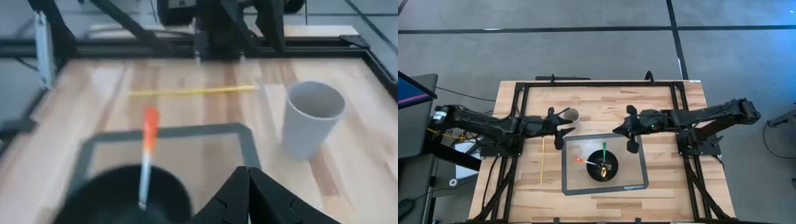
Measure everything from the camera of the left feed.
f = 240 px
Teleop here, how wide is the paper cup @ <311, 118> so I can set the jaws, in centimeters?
Around 6.8 centimeters across.

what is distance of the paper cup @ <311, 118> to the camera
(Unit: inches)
Estimated at 12.1 inches.

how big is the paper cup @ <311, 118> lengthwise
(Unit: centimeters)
Looks like 11.8 centimeters.

